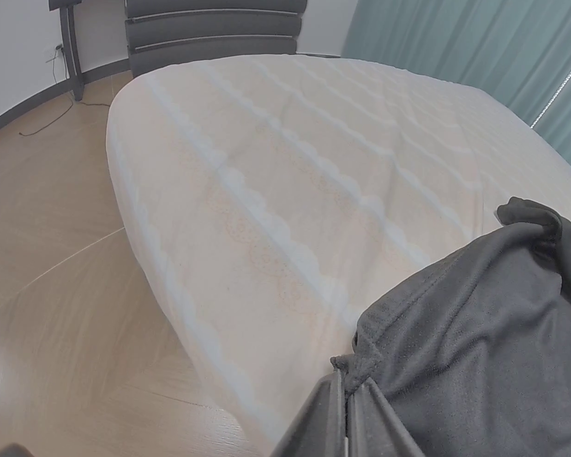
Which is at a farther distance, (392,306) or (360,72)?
(360,72)

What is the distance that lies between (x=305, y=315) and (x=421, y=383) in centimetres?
7.4

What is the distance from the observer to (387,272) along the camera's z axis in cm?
15.0

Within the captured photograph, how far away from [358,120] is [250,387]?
30.0 cm

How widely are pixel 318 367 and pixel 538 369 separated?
161 millimetres

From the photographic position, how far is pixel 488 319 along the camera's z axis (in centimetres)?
11.0

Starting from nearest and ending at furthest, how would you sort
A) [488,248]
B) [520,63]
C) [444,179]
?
[488,248]
[444,179]
[520,63]

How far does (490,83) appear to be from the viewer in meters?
1.000

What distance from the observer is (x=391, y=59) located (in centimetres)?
155.6

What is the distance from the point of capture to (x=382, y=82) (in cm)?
41.8

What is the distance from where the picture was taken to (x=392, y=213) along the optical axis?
0.184 metres

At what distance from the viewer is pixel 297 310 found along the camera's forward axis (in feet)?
0.432

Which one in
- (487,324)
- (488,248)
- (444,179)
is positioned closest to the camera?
(487,324)

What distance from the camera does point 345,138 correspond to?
0.808 ft

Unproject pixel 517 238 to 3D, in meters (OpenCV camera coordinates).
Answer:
(0.195, 0.003, 0.143)

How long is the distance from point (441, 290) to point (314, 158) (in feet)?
0.510

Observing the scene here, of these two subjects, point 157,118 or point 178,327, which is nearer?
point 178,327

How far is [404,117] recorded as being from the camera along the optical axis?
0.320 m

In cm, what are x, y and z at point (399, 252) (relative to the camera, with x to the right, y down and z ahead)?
(8.3, 1.7, 16.1)

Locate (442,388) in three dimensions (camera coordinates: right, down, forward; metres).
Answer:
(0.078, 0.084, 0.089)

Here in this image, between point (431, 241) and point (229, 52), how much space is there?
74.83 inches

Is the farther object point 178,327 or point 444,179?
point 444,179

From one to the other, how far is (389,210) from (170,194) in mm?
174
